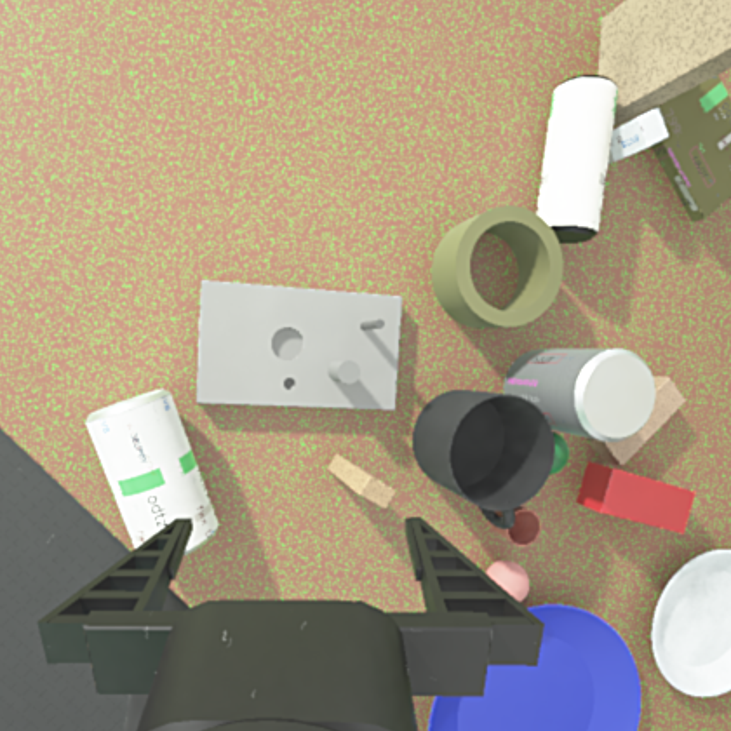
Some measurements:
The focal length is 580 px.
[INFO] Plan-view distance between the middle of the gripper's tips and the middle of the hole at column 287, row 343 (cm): 8.0
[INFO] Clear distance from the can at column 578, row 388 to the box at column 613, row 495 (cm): 5.9
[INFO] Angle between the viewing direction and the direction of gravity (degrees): 18
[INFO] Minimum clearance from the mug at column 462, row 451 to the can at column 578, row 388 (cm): 0.9
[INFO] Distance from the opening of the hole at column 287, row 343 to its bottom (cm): 0.6
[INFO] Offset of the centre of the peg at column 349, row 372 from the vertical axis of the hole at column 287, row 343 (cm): 5.0
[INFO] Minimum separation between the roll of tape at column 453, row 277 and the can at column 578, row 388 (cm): 3.5
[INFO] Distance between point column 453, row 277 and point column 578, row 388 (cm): 13.5
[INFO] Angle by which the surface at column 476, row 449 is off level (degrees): 0
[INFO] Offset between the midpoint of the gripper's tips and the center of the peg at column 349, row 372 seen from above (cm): 10.2
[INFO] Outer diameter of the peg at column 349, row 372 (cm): 1.9
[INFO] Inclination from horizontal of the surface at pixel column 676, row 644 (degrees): 2
